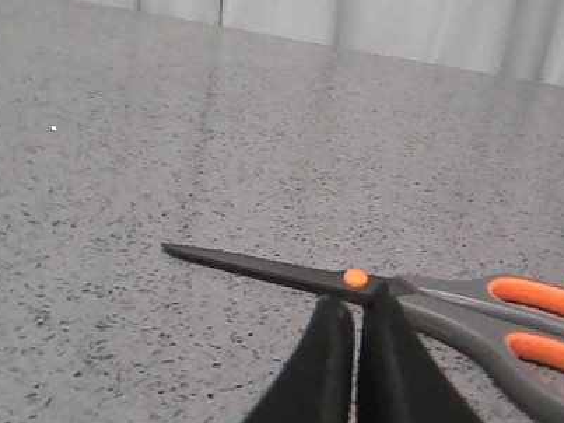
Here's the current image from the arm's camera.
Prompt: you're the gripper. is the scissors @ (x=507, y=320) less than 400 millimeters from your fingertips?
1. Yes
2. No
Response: 1

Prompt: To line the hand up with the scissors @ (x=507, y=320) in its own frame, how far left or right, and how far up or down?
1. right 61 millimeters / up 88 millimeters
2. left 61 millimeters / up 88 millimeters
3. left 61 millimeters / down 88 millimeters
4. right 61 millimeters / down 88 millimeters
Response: 4

